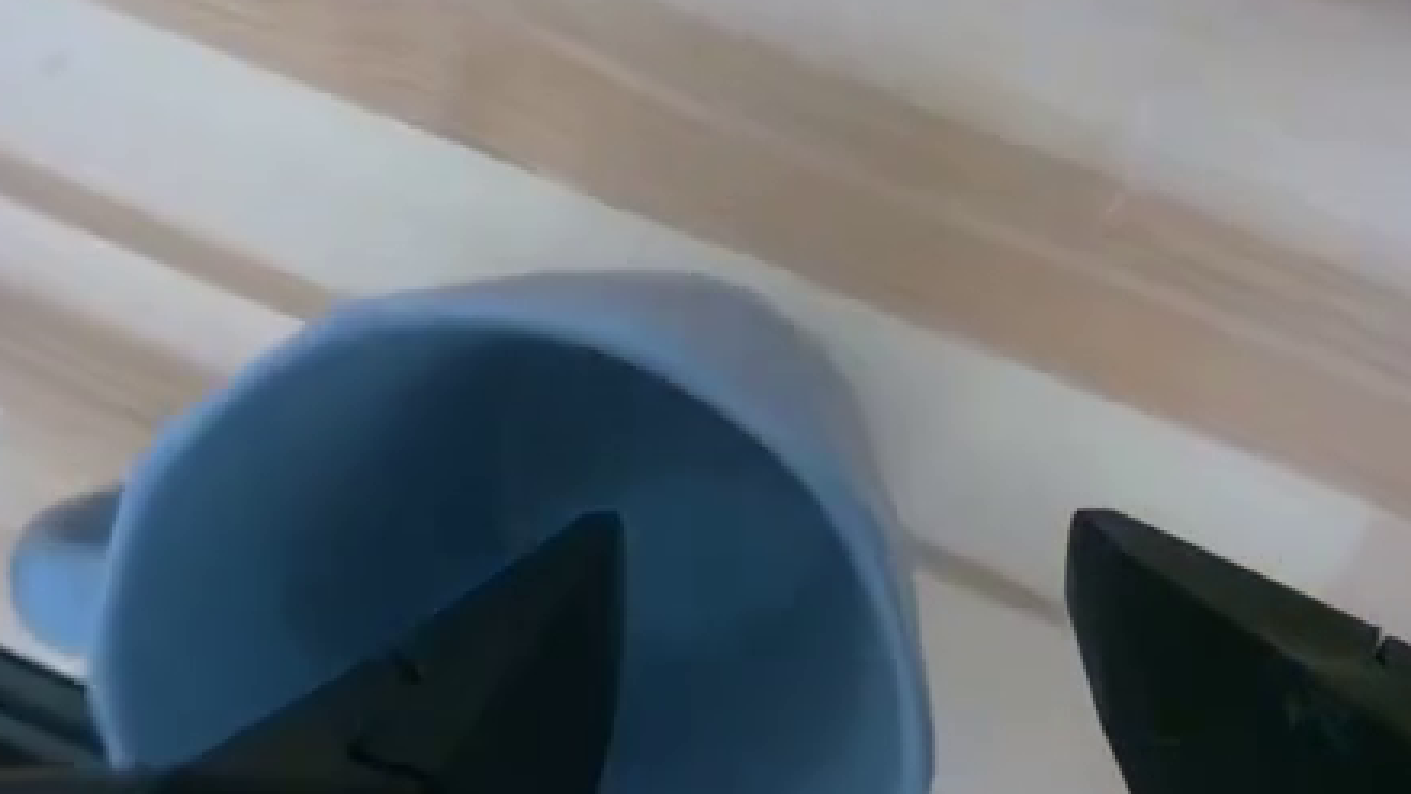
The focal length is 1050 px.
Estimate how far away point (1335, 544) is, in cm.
18.9
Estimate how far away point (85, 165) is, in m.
0.20
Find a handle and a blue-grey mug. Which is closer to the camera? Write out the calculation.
Handle: at (59, 551), depth: about 12.8 cm
Blue-grey mug: at (480, 409), depth: about 19.4 cm
Compare the depths: 12.8 < 19.4
Closer: handle
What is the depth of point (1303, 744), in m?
0.07
